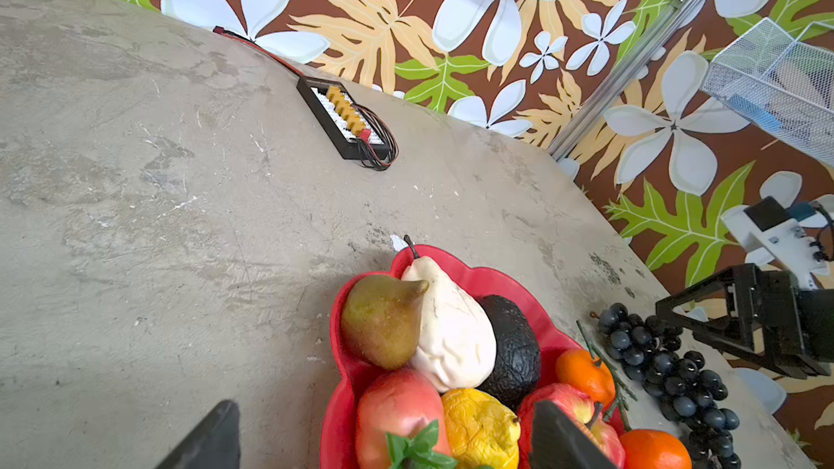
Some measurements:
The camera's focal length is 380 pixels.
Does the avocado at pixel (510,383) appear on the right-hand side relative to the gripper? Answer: Yep
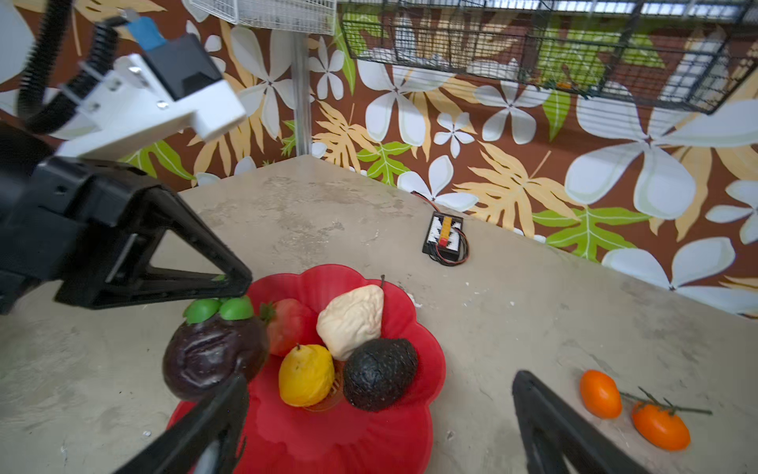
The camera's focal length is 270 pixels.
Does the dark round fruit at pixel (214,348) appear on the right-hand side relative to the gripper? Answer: Nope
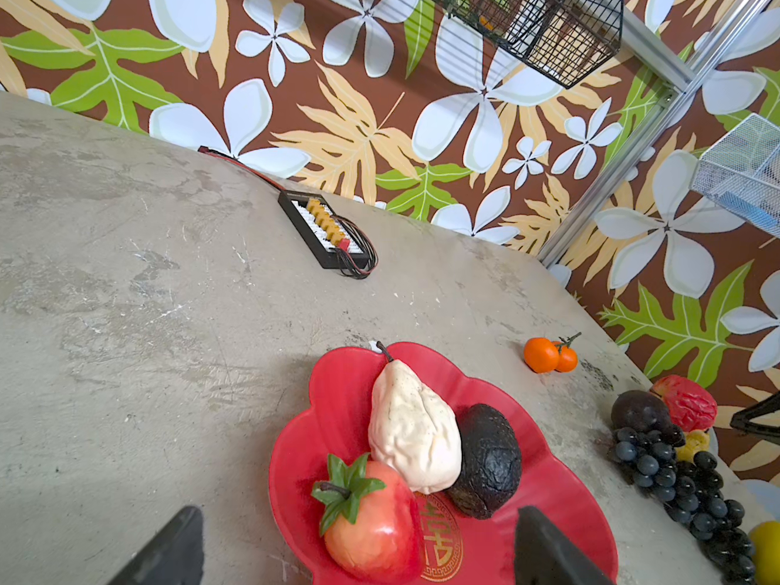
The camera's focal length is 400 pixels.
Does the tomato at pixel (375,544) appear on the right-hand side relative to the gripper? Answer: Yep
